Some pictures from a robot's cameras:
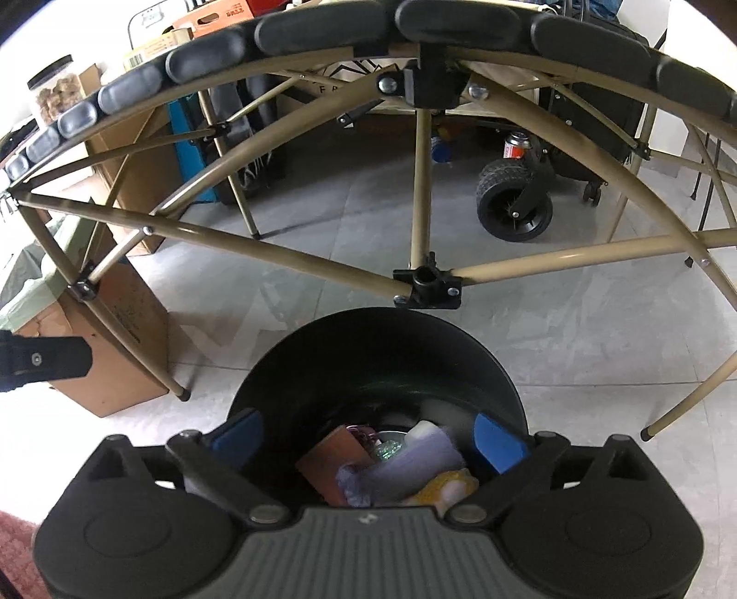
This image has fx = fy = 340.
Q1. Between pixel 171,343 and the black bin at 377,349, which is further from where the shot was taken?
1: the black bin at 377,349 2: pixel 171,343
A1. 2

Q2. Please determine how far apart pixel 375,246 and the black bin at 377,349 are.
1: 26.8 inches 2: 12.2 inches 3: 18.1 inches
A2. 3

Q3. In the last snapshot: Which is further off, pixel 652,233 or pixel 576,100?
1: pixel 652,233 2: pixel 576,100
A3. 1

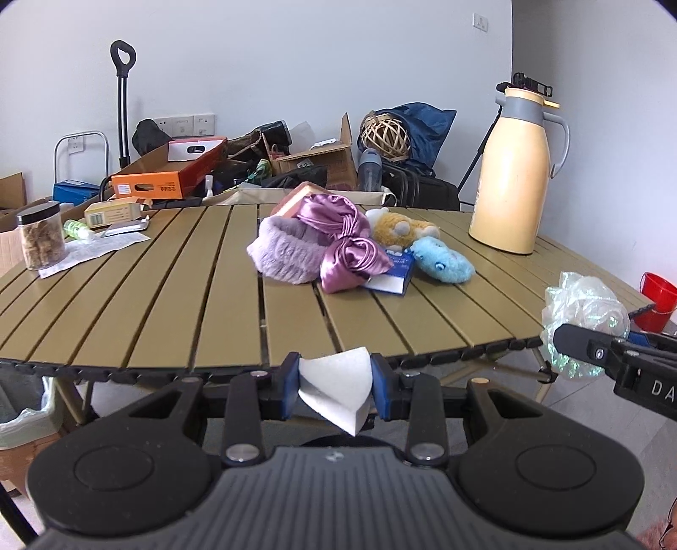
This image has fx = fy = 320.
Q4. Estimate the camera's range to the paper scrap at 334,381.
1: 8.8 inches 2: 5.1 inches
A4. 2

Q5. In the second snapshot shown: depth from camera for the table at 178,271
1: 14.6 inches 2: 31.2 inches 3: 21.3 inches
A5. 1

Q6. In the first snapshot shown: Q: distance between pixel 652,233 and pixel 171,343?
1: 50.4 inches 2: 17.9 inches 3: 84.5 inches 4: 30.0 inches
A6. 1

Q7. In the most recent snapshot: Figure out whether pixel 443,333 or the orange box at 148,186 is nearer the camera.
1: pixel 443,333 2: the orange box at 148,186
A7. 1

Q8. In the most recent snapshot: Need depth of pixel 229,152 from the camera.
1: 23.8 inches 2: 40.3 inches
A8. 2

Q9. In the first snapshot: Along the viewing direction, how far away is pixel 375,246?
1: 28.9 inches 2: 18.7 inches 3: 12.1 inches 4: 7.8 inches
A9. 1

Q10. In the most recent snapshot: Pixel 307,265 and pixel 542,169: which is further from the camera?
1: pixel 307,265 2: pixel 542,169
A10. 2

